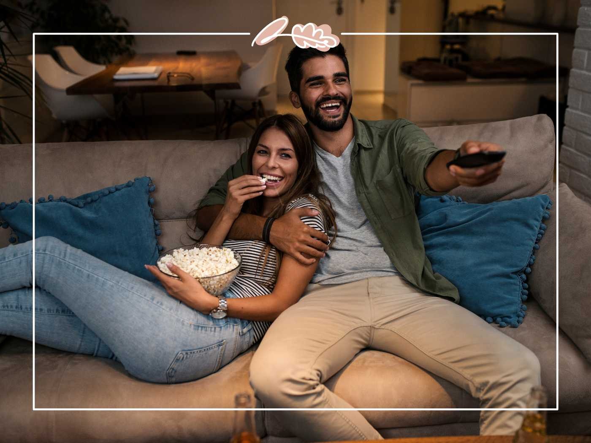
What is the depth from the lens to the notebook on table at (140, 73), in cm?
354.1
